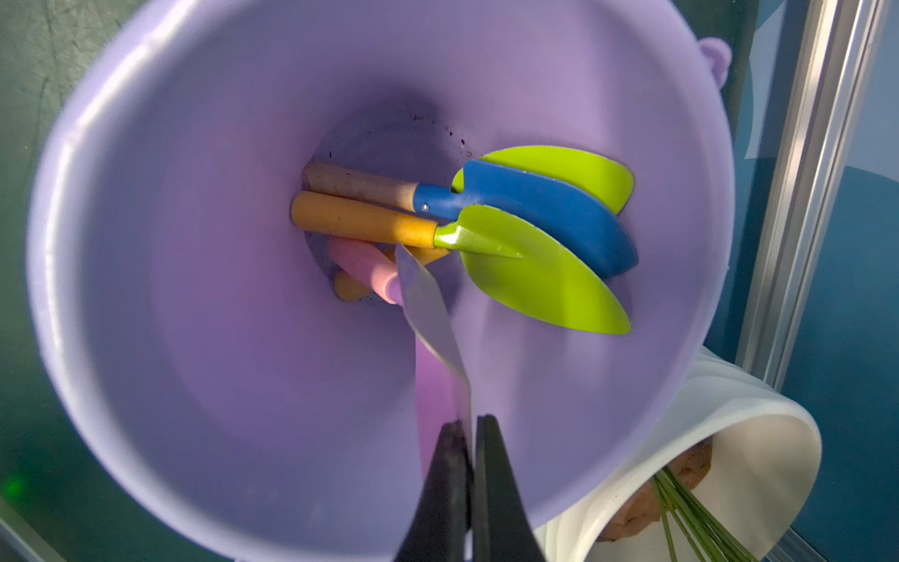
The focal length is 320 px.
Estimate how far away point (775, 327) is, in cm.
32.3
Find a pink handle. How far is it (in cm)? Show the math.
Position in the image: (357, 256)
Opposite edges: (357, 280), (380, 250)
Apparent span = √((380 − 357)² + (280 − 250)²) = 38 px
True span ≈ 2.1 cm
Distance = focal length × true span / apparent span = 320 × 2.1 / 38 = 17.7 cm
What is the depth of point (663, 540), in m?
0.269
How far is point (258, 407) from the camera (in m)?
0.129
